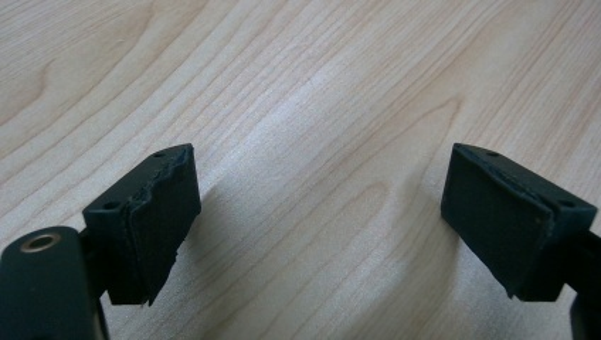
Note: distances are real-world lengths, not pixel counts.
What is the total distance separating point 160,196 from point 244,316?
0.142 ft

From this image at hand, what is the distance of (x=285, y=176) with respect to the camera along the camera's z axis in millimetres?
105

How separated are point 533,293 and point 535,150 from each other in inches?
2.67

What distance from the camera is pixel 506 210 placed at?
0.221ft

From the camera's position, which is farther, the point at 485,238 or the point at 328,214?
the point at 328,214

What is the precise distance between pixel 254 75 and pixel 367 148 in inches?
2.10

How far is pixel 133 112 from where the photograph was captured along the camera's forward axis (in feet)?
0.378

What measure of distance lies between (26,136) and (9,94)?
2.3cm

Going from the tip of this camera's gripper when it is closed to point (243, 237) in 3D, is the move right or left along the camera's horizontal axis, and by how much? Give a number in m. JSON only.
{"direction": "left", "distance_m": 0.028}

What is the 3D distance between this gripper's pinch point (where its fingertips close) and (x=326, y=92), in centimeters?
3.3

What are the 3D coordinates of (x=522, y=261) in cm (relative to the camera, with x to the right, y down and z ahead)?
(4.6, 1.9, 6.4)

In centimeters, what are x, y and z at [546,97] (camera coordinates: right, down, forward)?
(9.7, -2.9, 12.0)

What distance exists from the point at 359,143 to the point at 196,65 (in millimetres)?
73

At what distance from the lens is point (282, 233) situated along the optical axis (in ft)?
0.320

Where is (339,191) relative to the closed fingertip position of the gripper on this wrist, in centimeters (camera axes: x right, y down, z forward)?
(0.3, 0.5, -0.8)

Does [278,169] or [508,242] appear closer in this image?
[508,242]

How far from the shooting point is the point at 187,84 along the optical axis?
0.121 meters

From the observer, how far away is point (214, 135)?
0.112 metres

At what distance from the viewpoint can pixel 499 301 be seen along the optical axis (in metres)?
0.089

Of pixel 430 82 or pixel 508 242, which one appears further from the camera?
pixel 430 82

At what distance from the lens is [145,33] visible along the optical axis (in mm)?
132

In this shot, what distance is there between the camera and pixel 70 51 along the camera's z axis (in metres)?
0.127

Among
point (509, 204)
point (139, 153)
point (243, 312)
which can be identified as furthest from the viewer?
point (139, 153)

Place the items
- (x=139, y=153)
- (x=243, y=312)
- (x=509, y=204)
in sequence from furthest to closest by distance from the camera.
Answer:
(x=139, y=153) > (x=243, y=312) > (x=509, y=204)

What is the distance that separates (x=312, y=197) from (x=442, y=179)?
0.150 feet

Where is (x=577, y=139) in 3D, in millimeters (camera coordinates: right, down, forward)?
(102, -11, 112)

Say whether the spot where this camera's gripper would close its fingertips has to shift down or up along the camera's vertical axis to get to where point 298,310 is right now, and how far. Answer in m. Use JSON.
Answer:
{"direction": "down", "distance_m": 0.039}
